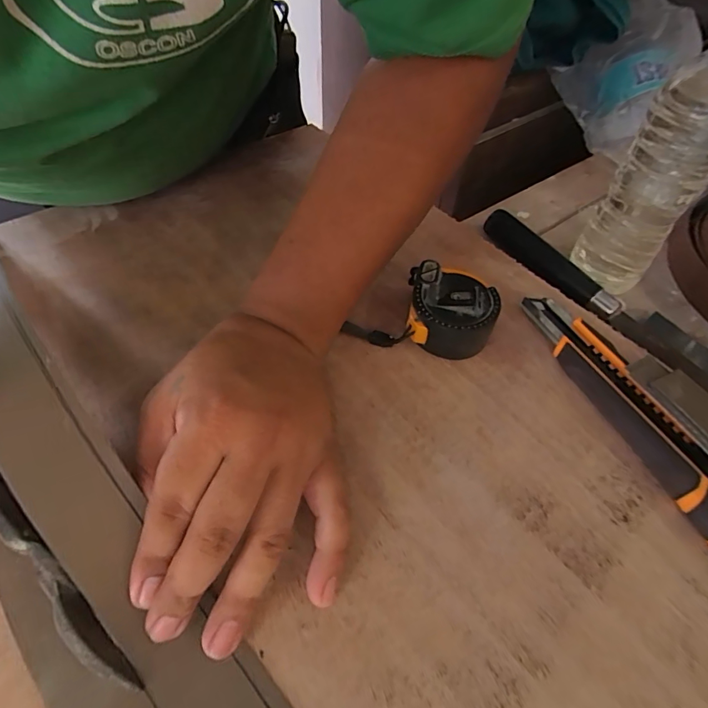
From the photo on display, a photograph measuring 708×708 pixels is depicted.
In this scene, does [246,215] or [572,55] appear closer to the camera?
[246,215]

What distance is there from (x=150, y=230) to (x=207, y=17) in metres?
0.207

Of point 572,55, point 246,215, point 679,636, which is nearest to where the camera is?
point 679,636

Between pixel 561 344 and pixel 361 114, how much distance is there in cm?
19.8

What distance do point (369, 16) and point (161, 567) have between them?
290 millimetres

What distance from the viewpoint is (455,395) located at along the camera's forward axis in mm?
280

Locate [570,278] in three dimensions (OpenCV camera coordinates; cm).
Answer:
(17.0, -6.0, 33.9)

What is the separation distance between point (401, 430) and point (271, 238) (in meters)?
0.200

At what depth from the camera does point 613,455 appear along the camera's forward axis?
0.849ft

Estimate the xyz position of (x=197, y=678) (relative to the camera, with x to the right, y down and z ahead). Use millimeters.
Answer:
(-65, 135, 196)

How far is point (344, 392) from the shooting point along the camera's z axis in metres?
0.279

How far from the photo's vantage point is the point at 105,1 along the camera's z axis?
17.1 cm

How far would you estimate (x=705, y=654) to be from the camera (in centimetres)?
20.7

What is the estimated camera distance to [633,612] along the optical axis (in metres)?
0.215

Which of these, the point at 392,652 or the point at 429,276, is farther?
the point at 429,276

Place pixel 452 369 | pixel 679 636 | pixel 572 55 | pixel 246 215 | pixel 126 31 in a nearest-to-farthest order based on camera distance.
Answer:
1. pixel 126 31
2. pixel 679 636
3. pixel 452 369
4. pixel 246 215
5. pixel 572 55

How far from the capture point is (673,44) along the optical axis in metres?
0.428

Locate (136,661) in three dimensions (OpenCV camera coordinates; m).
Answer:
(-0.090, 0.127, 0.195)

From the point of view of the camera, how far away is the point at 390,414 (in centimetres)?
27.2

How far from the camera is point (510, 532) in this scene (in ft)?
0.771

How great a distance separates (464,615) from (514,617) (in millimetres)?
23

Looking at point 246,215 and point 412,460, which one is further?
point 246,215

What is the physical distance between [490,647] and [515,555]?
0.139 ft
